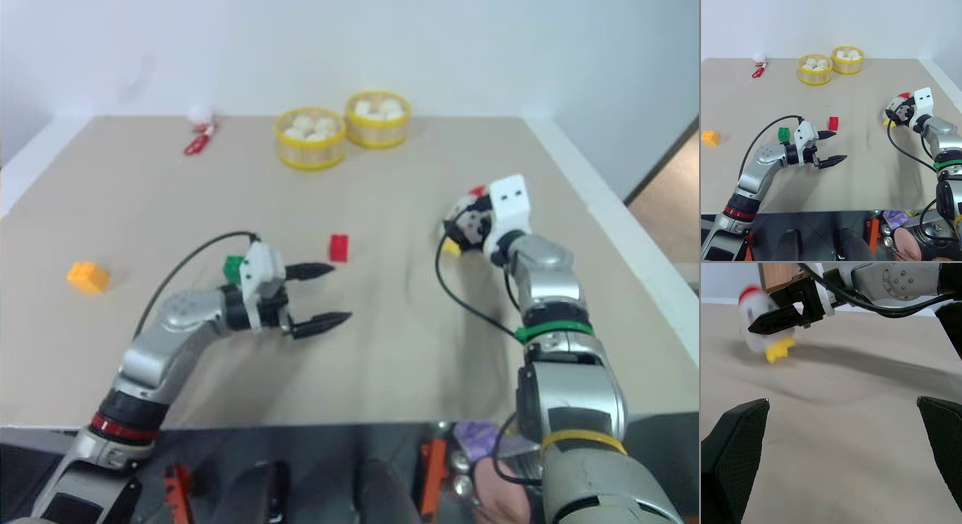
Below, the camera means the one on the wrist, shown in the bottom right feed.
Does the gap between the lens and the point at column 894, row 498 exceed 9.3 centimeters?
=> yes
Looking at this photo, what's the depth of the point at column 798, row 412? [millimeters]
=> 228 millimeters
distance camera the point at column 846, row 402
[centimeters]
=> 24.3 centimeters
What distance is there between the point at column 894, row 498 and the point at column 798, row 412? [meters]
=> 0.123 meters
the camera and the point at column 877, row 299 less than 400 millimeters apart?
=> yes
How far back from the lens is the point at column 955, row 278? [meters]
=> 0.233 meters
